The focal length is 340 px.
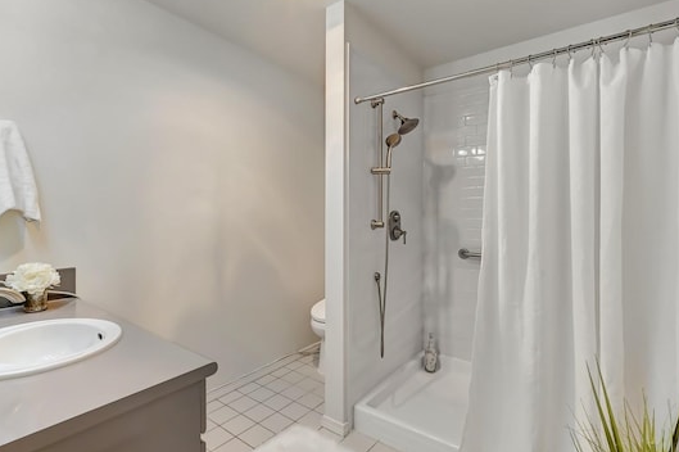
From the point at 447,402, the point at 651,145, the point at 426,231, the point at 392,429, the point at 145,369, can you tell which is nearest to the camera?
the point at 145,369

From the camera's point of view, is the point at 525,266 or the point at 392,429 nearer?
the point at 525,266

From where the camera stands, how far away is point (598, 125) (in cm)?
129

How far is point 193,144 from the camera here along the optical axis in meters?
2.06

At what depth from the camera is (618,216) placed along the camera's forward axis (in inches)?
48.6

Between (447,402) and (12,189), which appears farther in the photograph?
(447,402)

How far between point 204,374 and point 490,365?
1.20 meters

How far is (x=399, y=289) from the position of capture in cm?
244

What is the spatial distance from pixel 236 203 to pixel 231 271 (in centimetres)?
47

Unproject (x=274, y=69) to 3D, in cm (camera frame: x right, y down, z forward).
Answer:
(-51, -119, 257)

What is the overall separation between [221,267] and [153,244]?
1.58 feet

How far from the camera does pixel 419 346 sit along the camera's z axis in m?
2.72

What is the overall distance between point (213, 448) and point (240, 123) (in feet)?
6.31

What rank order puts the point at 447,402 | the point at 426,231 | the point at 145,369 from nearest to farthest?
1. the point at 145,369
2. the point at 447,402
3. the point at 426,231

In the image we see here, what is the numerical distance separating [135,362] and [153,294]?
1.10 meters

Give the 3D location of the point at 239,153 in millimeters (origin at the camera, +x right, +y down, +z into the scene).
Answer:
(-700, -504, 2330)

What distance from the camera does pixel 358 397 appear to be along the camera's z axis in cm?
201

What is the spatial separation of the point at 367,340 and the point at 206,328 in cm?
102

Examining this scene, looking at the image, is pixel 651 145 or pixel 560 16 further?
pixel 560 16

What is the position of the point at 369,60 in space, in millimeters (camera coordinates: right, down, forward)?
(169, -990, 2036)

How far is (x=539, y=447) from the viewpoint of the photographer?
1.41 meters

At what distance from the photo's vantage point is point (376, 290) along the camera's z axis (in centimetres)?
217

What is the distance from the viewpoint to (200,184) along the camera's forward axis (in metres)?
2.11
